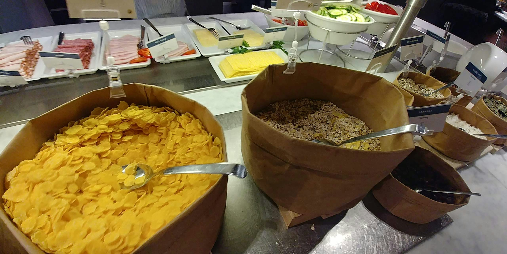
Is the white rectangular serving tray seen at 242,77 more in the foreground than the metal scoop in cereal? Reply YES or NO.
NO
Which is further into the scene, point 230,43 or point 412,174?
point 230,43
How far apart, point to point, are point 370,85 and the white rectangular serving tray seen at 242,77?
13.4 in
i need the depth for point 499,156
30.4 in
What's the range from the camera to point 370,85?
23.4 in
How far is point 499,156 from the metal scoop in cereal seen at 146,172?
34.8 in
